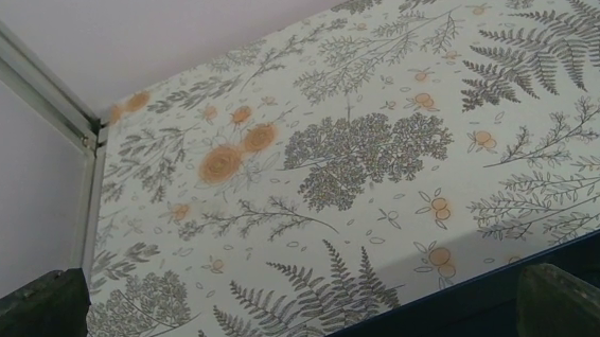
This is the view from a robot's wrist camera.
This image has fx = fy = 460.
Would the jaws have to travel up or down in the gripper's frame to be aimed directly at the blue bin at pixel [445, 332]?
Down

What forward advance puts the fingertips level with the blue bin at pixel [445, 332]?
About 0.109 m

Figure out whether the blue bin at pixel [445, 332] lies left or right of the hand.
Right

